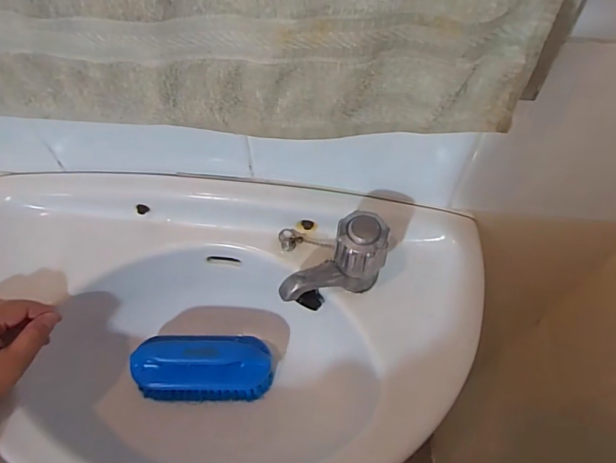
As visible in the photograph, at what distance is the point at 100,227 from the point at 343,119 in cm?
29.0

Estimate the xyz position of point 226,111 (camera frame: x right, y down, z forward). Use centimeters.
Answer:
(-5.8, -8.5, 32.6)

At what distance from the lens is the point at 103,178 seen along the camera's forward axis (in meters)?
0.462

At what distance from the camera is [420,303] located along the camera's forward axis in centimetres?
43.3

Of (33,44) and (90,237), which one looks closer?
(33,44)

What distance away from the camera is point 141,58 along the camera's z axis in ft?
0.964

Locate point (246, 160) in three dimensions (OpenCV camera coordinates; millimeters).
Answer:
(-60, -68, 444)

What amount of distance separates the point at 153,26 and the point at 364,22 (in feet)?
0.406

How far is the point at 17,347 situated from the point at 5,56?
0.784 feet

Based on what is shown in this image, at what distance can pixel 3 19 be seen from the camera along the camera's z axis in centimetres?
28.6

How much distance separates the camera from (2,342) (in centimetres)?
39.1

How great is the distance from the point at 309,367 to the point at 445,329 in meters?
0.169

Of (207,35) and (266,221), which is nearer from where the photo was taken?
(207,35)

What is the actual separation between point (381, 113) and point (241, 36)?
0.343ft

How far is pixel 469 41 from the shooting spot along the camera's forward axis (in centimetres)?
25.8

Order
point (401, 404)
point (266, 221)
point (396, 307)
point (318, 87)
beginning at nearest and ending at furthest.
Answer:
point (318, 87)
point (401, 404)
point (396, 307)
point (266, 221)

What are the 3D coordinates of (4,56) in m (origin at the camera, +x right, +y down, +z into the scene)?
(-0.203, -0.117, 0.308)

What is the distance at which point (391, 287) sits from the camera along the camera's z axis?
1.473ft

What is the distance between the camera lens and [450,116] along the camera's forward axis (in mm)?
311

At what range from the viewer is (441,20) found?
0.827 feet

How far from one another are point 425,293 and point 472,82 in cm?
21.2

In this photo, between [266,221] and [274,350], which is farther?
[274,350]

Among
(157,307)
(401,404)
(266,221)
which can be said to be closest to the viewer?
(401,404)
